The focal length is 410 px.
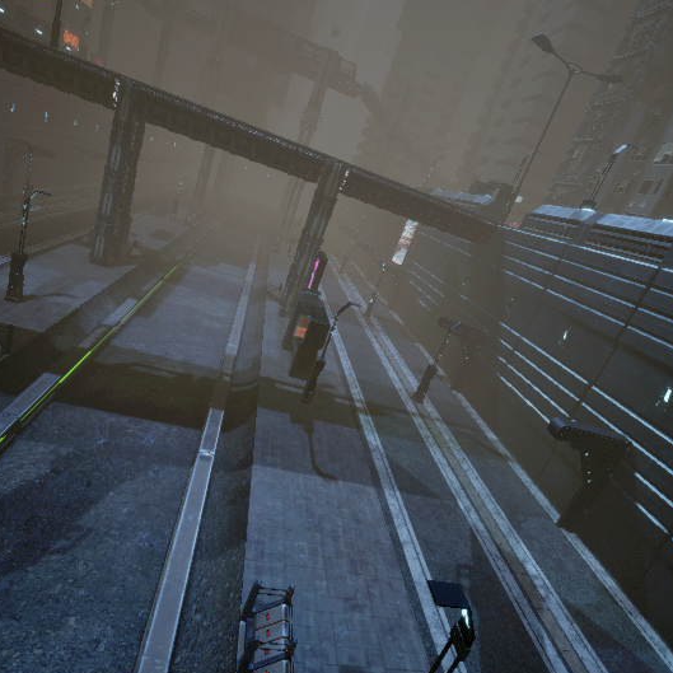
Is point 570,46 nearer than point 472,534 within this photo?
No

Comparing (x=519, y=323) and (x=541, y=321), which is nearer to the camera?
(x=541, y=321)

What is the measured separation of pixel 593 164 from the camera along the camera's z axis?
3853cm

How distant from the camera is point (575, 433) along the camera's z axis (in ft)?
53.8

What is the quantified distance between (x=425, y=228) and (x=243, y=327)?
24002mm

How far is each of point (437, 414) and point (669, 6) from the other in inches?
1655

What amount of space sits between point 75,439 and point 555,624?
17.5 m

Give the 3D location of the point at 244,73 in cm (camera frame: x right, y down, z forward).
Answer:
(-1716, -4946, 7376)

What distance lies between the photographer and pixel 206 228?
57.5m

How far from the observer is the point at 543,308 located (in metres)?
23.9

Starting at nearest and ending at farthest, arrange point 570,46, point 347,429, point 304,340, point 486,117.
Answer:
point 347,429 → point 304,340 → point 570,46 → point 486,117

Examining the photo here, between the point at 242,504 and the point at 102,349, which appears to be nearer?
the point at 242,504

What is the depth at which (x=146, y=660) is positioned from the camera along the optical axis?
9281mm

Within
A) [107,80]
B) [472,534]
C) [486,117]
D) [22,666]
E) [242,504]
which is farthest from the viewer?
[486,117]

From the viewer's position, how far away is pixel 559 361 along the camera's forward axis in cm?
2181

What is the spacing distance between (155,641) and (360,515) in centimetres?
730

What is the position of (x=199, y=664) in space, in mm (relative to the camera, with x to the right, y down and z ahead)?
(-3213, 7641, 9967)

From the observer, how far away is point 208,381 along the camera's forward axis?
853 inches

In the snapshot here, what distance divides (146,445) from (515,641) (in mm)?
13945

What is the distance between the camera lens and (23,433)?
572 inches

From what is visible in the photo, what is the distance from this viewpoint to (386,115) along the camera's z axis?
6927 cm

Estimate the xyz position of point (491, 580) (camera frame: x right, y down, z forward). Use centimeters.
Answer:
(530, 830, 1435)

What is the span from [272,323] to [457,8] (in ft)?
270
